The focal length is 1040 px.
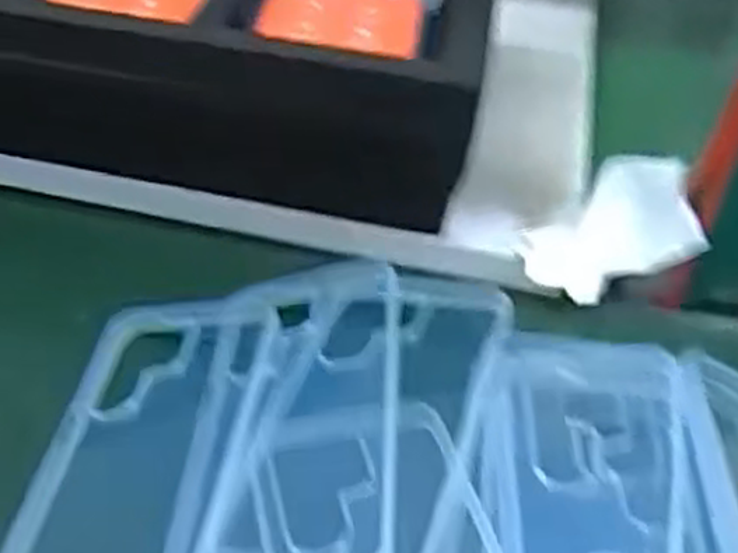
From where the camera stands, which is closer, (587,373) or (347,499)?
(347,499)

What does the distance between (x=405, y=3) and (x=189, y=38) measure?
122mm

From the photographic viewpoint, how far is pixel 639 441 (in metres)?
0.46

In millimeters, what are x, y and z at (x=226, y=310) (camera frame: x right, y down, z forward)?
(-65, 15, 470)

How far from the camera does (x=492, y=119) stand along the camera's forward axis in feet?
1.98

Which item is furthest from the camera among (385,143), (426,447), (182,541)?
(385,143)

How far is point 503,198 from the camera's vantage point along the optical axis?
55.3cm

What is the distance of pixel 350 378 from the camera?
1.462 ft

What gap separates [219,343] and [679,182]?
230 mm

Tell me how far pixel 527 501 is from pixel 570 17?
457 mm

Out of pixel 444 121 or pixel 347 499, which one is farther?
pixel 444 121

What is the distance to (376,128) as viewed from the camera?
0.49 m

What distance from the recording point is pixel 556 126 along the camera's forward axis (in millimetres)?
629

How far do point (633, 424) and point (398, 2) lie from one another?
23.5 cm

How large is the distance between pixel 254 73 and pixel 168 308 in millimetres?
114

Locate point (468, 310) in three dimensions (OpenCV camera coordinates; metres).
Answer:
(0.044, 0.015, 0.482)

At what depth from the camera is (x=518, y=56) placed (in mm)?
680

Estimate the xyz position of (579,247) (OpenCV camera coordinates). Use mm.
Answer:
(99, -14, 523)

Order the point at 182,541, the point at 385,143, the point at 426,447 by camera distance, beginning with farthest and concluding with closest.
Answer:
the point at 385,143 → the point at 426,447 → the point at 182,541

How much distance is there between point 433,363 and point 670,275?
12.6 centimetres

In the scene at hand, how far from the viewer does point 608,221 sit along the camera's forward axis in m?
0.53

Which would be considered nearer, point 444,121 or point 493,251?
point 444,121

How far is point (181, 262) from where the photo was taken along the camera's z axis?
0.53m
